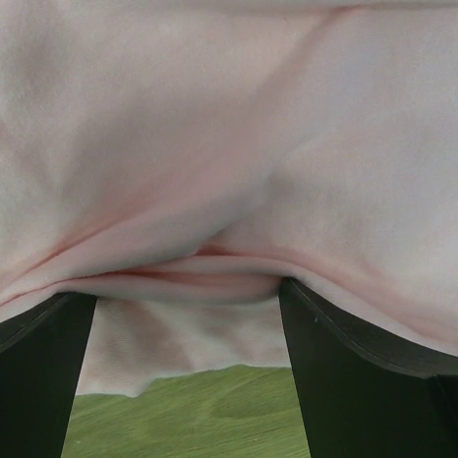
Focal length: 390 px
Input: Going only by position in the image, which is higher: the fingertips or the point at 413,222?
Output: The point at 413,222
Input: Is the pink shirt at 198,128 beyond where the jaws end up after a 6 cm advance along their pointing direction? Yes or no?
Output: No
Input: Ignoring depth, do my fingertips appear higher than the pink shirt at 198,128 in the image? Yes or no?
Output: No
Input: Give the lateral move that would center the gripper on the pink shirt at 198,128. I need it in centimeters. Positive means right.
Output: +0.6
